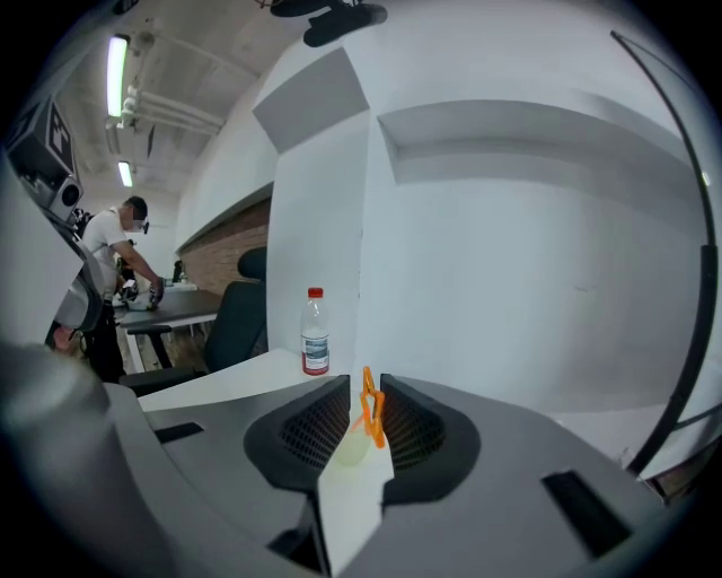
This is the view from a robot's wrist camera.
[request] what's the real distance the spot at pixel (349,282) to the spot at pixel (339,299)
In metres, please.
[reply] 0.049
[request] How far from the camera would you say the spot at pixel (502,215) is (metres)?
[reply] 0.352
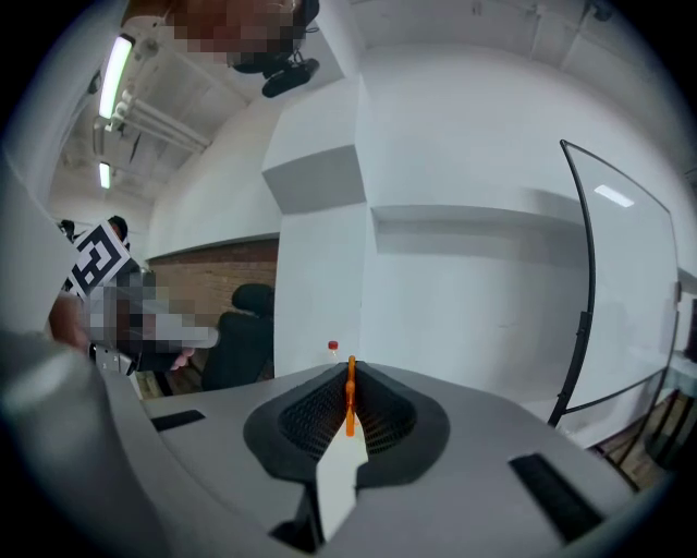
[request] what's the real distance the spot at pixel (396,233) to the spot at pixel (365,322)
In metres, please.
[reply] 0.389
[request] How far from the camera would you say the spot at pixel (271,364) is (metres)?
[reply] 0.750
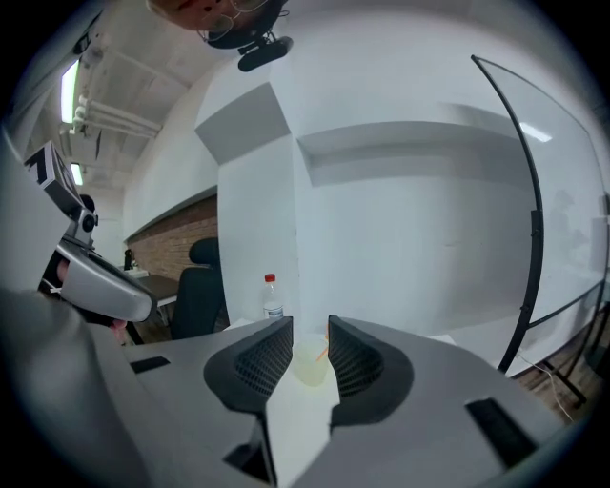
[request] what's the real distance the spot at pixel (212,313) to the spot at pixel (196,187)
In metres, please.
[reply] 0.701
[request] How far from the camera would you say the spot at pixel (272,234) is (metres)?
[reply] 0.474
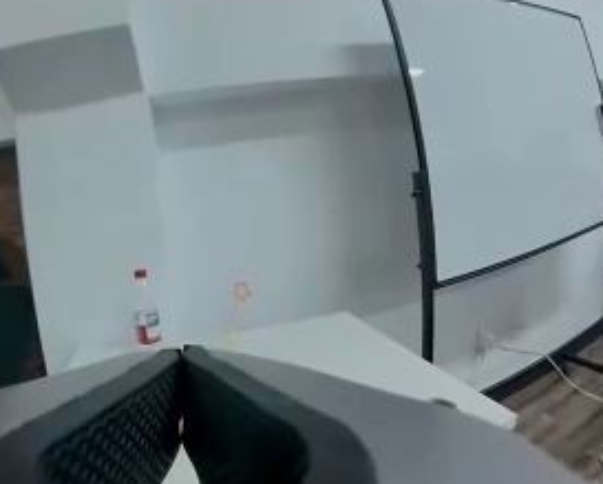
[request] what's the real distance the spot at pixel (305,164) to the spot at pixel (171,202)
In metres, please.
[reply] 0.465
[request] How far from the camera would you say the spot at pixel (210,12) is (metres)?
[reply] 0.817
